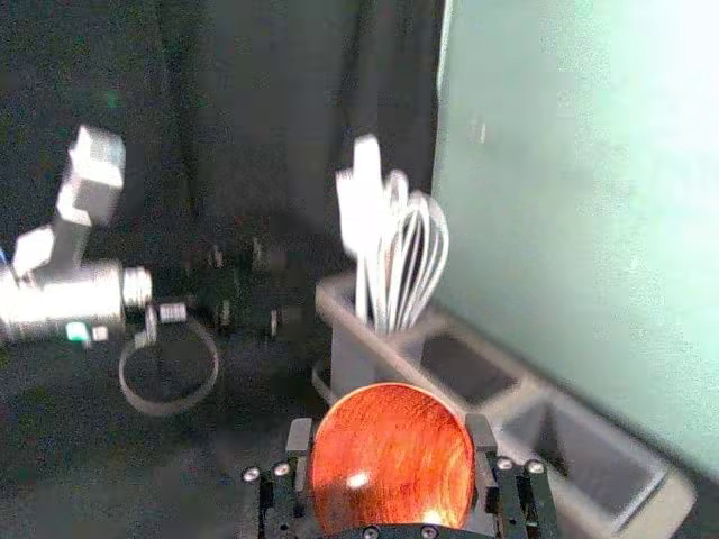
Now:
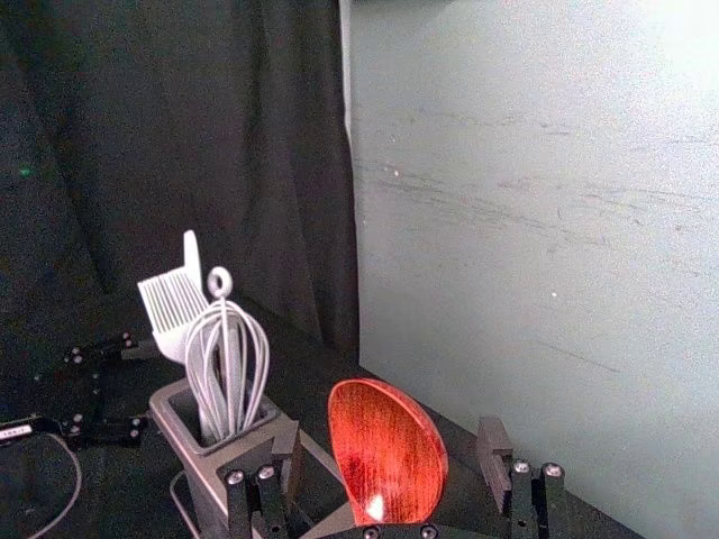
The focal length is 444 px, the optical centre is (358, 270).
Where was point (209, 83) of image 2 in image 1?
[315, 20]
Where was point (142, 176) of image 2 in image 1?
[241, 107]
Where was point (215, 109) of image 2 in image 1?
[316, 47]
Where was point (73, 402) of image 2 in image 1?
[221, 293]
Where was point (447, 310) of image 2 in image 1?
[515, 271]
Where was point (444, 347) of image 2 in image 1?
[505, 307]
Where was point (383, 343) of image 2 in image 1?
[441, 297]
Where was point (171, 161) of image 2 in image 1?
[269, 94]
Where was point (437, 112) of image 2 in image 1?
[540, 71]
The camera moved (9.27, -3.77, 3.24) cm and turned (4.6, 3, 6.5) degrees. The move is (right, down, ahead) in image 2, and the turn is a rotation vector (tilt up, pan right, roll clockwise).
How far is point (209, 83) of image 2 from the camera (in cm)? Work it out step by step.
In image 1: (315, 20)
Lens distortion: small
Corrected for the turn = (315, 20) rotated by (-4.6, -3, -6.5) degrees = (268, 71)
Shift in x = 268 − 209 = 59 px
Pixels from centre = 268 − 358 = -90 px
Depth = (focal length × move right − pixels from centre × move ahead) / shift = (444 × 9.27 − (-90) × 3.24) / 59 = (4115.88 − (-291.6)) / 59 = 4407.48 / 59 = 74.7 cm
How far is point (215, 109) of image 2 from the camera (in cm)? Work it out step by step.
In image 1: (316, 47)
Lens distortion: small
Corrected for the turn = (316, 47) rotated by (-4.6, -3, -6.5) degrees = (272, 96)
Shift in x = 272 − 215 = 57 px
Pixels from centre = 272 − 358 = -86 px
Depth = (focal length × move right − pixels from centre × move ahead) / shift = (444 × 9.27 − (-86) × 3.24) / 57 = (4115.88 − (-278.64)) / 57 = 4394.52 / 57 = 77.1 cm
